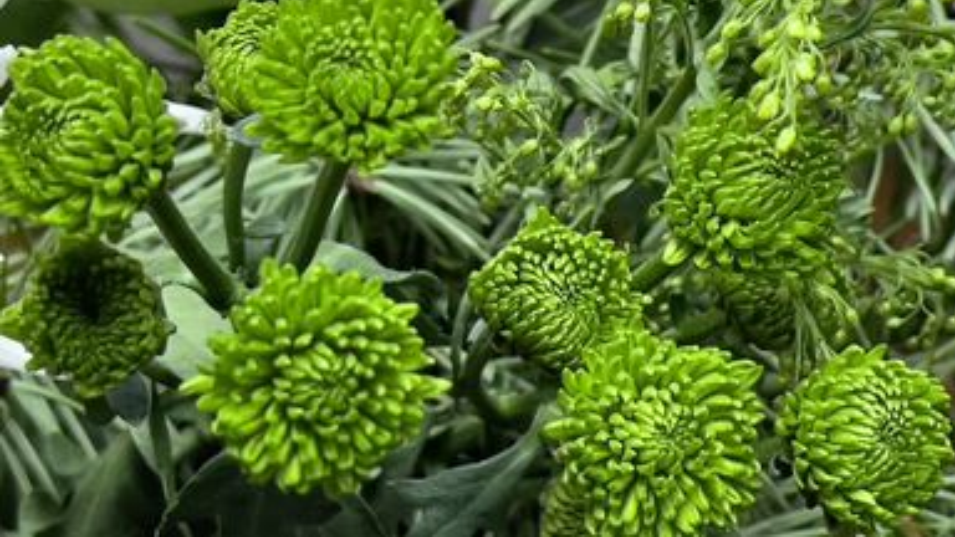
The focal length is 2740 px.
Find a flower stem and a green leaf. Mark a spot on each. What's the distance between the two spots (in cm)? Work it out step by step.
Flower stem: pixel (235, 202), depth: about 49.2 cm
Green leaf: pixel (190, 331), depth: about 48.8 cm
Difference across the image: about 2.4 cm
Depth difference = 49.2 - 48.8 = 0.4 cm
Total distance = sqrt(difference across the image^2 + depth difference^2) = sqrt(2.4^2 + 0.4^2) = 2.4 cm
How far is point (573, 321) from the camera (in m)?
0.47
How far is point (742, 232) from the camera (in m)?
0.46
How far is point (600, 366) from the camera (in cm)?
44.8
